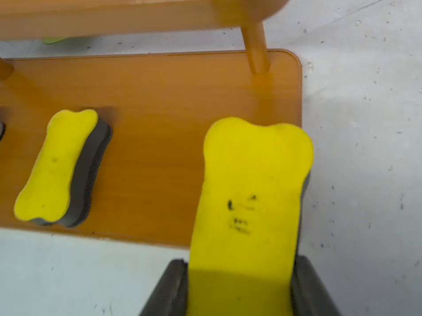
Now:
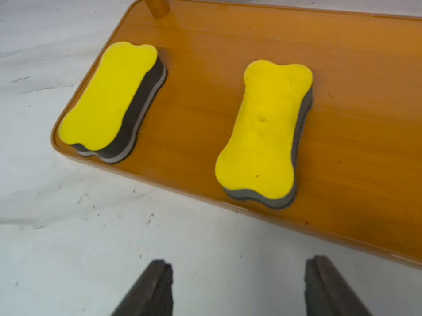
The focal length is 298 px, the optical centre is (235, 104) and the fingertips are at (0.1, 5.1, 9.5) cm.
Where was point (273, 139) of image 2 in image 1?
[59, 175]
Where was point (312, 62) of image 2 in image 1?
[115, 101]
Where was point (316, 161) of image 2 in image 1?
[107, 182]
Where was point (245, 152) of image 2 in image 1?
[38, 189]
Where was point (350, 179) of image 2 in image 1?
[128, 192]
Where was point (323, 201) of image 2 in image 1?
[107, 212]
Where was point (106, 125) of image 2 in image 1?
out of view
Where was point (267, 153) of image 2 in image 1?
[53, 186]
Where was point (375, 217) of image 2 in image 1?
[141, 217]
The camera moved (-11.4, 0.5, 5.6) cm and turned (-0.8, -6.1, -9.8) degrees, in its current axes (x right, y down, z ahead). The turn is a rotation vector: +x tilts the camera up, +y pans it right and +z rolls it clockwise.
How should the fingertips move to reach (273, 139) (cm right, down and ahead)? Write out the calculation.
Same point in image 1: (59, 175)
Lens distortion: small
Corrected for the turn = (59, 175) rotated by (0.8, 6.1, 9.8) degrees = (91, 140)
Parallax in x = 91 - 273 = -182 px
Pixels from centre = 91 - 235 = -144 px
Depth = (focal length * move right - pixels from centre * move ahead) / parallax = (298 * (-11.4) - (-144) * 5.6) / (-182) = (-3397.2 - (-806.4)) / (-182) = -2590.8 / (-182) = 14.2 cm
Right of the camera = (x - centre x) * depth / focal length = (273 - 235) * 14.2 / 298 = 1.8 cm
Down from the camera = (y - centre y) * depth / focal length = (139 - 104) * 14.2 / 298 = 1.7 cm
From the fingertips = (right, down, depth) - fingertips = (1.8, 1.7, 14.2) - (0.1, 5.1, 9.5) = (1.7, -3.4, 4.7) cm
Between the fingers? no
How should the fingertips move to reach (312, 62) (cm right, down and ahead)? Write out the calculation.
Same point in image 1: (115, 101)
Lens distortion: small
Corrected for the turn = (115, 101) rotated by (0.8, 6.1, 9.8) degrees = (153, 80)
Parallax in x = 153 - 312 = -159 px
Pixels from centre = 153 - 235 = -82 px
Depth = (focal length * move right - pixels from centre * move ahead) / parallax = (298 * (-11.4) - (-82) * 5.6) / (-159) = (-3397.2 - (-459.2)) / (-159) = -2938 / (-159) = 18.5 cm
Right of the camera = (x - centre x) * depth / focal length = (312 - 235) * 18.5 / 298 = 4.8 cm
Down from the camera = (y - centre y) * depth / focal length = (62 - 104) * 18.5 / 298 = -2.6 cm
From the fingertips = (right, down, depth) - fingertips = (4.8, -2.6, 18.5) - (0.1, 5.1, 9.5) = (4.7, -7.7, 9.0) cm
Between the fingers? no
